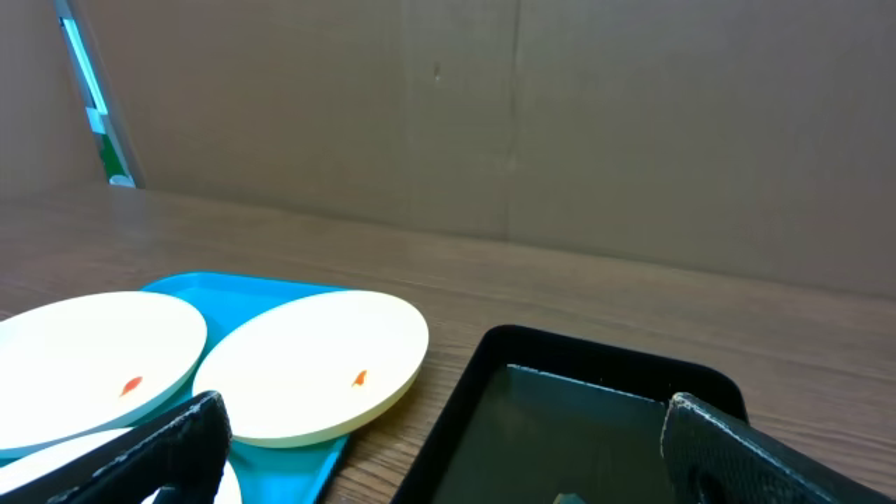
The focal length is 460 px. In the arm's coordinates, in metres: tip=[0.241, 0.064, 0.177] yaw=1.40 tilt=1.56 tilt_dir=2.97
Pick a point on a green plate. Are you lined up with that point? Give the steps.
Green plate: pixel (315, 366)
Spot straight below the gripper: below the picture
Error right in the picture ≈ -0.107 m
Error up in the picture ≈ 0.229 m
Picture right, in the arm's axes = (cos(yaw), sin(yaw)) = (cos(1.40), sin(1.40)) = (0.170, 0.985)
Picture up, in the arm's axes = (-sin(yaw), cos(yaw)) = (-0.985, 0.170)
Move = error right · picture right + error up · picture up = -0.107 · (0.170, 0.985) + 0.229 · (-0.985, 0.170) = (-0.244, -0.066) m
Goal = tip + move = (0.241, 0.064) + (-0.244, -0.066) = (-0.003, -0.002) m
Distance to move = √((-0.244)² + (-0.066)²) = 0.253 m
Lined up (within 0.02 m)? 0.253 ≥ 0.02, so no
